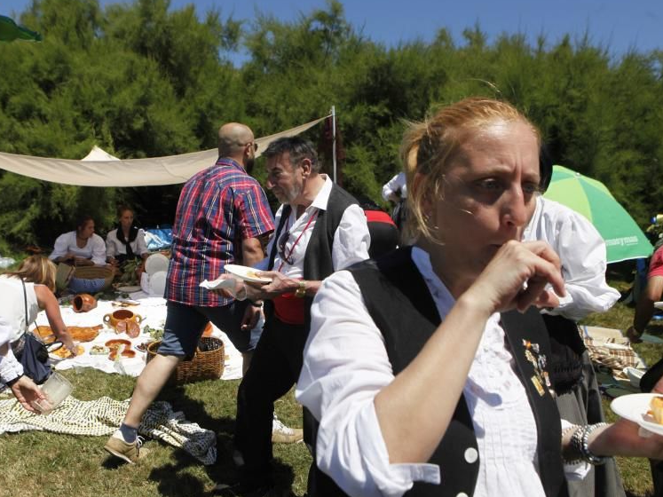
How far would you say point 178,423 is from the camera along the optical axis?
3.65m

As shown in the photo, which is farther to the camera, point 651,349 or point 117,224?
point 117,224

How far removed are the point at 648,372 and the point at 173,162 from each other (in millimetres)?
6437

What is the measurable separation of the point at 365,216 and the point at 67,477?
2320 mm

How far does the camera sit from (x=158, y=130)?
10.2 m

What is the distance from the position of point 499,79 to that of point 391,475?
10.5 m

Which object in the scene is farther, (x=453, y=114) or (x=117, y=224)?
(x=117, y=224)

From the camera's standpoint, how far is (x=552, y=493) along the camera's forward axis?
1.16 metres

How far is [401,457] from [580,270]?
5.50ft

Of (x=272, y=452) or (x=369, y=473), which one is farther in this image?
(x=272, y=452)

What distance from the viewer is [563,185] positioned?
550cm

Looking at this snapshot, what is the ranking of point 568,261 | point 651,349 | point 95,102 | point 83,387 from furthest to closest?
point 95,102 > point 651,349 > point 83,387 > point 568,261

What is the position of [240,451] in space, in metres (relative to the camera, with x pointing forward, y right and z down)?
(3.10, -0.52, 1.14)

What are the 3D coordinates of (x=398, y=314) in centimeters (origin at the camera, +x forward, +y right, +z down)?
(107, 13, 13)

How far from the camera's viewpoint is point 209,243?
10.9 feet

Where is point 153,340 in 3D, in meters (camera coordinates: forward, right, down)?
(5.79, -1.91, 0.98)

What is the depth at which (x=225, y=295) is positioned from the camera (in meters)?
3.33

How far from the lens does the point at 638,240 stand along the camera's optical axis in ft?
18.8

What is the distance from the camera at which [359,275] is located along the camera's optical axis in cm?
111

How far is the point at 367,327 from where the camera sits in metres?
1.02

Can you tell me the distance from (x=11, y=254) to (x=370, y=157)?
22.0ft

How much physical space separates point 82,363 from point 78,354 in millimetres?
260

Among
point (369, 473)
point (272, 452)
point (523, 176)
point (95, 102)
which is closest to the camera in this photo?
point (369, 473)
